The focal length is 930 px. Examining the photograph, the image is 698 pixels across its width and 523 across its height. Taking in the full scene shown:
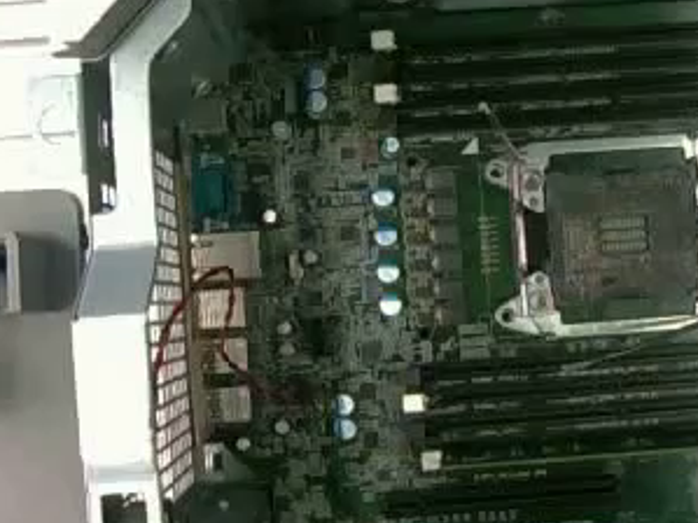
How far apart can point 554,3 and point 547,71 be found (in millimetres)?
27

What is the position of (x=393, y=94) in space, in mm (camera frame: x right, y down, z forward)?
(17, -62, 342)

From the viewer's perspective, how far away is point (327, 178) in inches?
14.19

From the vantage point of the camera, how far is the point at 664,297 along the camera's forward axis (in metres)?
0.352

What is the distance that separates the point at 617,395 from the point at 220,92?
0.635 feet

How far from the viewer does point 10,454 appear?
0.371 m

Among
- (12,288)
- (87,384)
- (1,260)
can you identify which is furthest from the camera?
(1,260)

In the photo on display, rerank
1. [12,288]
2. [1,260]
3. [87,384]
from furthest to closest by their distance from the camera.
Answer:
[1,260]
[12,288]
[87,384]

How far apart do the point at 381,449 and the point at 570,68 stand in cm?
16.5

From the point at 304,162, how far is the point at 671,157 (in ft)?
0.468

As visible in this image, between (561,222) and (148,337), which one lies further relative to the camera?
(561,222)

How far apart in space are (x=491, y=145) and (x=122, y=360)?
19.7cm

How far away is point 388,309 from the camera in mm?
350

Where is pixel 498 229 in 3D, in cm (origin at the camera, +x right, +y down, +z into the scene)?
(5.8, -1.2, 35.7)

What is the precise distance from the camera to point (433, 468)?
1.099ft

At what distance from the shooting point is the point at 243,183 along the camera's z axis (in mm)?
361

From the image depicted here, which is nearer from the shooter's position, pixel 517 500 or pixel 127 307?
pixel 127 307

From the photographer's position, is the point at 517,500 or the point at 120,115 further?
the point at 517,500

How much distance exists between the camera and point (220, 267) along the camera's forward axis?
330 millimetres

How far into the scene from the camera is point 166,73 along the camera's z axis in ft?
0.839

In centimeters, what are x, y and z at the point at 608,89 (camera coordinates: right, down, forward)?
(10.1, -6.7, 35.6)

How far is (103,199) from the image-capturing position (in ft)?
0.745

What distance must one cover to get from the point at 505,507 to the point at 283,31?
0.666ft
